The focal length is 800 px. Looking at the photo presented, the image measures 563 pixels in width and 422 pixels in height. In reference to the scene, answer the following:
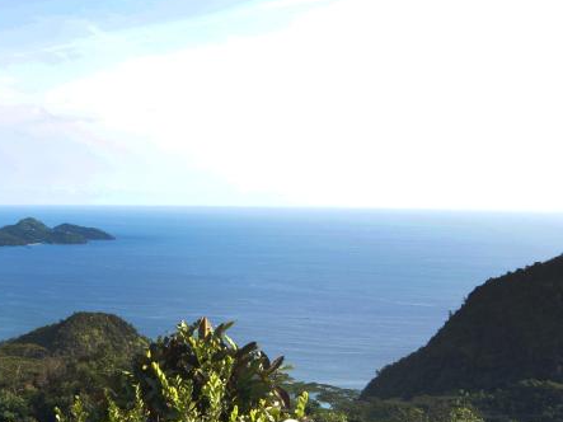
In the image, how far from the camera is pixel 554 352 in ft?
227

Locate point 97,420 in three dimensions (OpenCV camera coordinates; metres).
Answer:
(-2.26, 2.57, 9.54)

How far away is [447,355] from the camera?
72896 mm

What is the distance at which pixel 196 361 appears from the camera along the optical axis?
9.66m

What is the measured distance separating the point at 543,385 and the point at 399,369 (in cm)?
1461

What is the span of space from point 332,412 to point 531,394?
24237 millimetres

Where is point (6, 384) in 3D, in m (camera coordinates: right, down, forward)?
(-16.31, 10.35, 45.82)

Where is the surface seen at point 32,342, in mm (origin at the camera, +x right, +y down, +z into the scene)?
(-24680, 13092, 76763)

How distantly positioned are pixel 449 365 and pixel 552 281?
13191mm

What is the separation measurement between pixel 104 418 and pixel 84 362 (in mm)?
34084

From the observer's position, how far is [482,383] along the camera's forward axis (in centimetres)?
6836

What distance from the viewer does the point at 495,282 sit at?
78583 mm

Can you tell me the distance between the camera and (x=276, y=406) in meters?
8.80

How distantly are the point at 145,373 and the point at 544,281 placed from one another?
2810 inches

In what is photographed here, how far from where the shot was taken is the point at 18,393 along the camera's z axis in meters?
39.6

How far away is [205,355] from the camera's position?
8.76m

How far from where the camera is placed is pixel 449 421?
52599 mm

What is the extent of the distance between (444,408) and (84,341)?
117 ft
